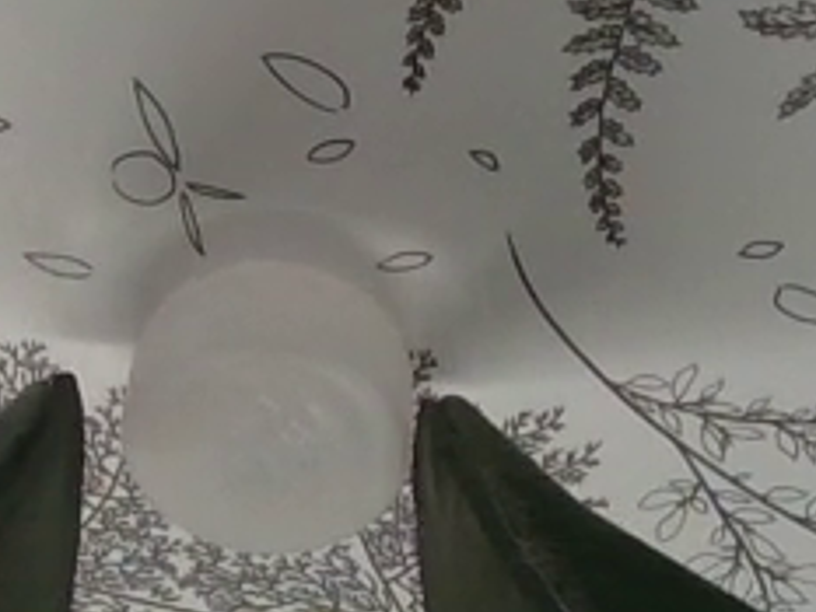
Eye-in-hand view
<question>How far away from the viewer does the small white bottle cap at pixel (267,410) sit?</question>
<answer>14.3 centimeters.</answer>
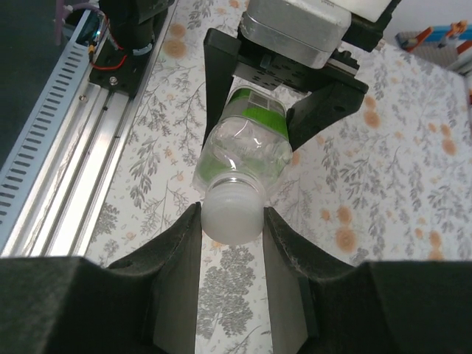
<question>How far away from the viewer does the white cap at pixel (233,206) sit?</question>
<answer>14.1 centimeters.</answer>
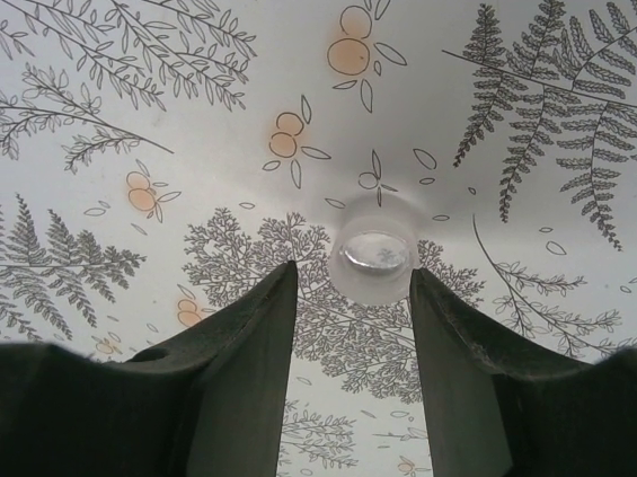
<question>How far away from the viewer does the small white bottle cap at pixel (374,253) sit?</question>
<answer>16.4 centimeters.</answer>
